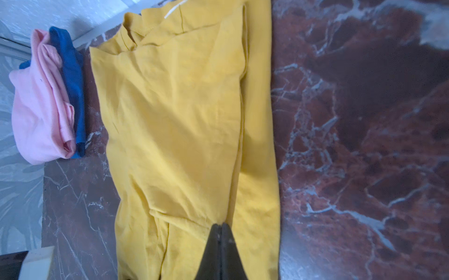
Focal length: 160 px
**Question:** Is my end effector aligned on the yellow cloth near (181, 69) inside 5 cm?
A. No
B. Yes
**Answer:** A. No

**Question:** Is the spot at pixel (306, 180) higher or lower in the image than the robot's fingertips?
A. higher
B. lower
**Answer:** A. higher

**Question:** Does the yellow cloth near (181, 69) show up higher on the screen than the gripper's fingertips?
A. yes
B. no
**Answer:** A. yes

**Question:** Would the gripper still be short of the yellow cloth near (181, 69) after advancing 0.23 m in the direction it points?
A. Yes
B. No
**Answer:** B. No

